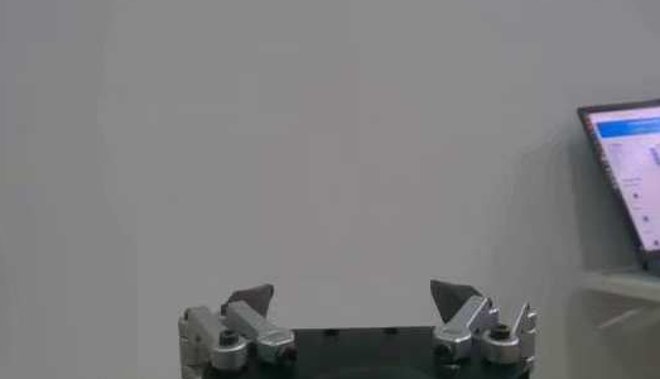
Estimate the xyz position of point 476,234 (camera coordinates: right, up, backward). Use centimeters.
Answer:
(21.8, -6.7, -61.0)

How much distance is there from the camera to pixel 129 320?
0.56 meters

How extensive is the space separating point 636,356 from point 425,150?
45.2cm

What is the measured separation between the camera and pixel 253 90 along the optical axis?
23.32 inches

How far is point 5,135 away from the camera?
56.9 centimetres

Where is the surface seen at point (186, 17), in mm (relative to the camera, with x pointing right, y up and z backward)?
(-200, 240, -591)

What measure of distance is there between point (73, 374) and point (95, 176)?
26.8 cm

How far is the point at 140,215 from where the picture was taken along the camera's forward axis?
571 millimetres

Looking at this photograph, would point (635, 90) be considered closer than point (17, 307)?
No

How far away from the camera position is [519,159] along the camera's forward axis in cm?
62.5

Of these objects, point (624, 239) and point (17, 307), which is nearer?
point (17, 307)

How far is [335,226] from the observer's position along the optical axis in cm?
59.1

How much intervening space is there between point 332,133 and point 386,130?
80mm

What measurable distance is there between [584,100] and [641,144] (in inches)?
4.19

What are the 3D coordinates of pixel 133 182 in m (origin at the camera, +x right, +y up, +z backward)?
(-0.268, 0.009, -0.573)

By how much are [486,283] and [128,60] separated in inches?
23.66

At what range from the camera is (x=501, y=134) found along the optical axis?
2.051 ft

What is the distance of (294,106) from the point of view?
0.60 metres

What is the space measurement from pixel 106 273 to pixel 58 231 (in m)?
0.09

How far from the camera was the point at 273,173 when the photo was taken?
1.925ft

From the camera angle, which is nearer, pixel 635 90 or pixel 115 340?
pixel 115 340
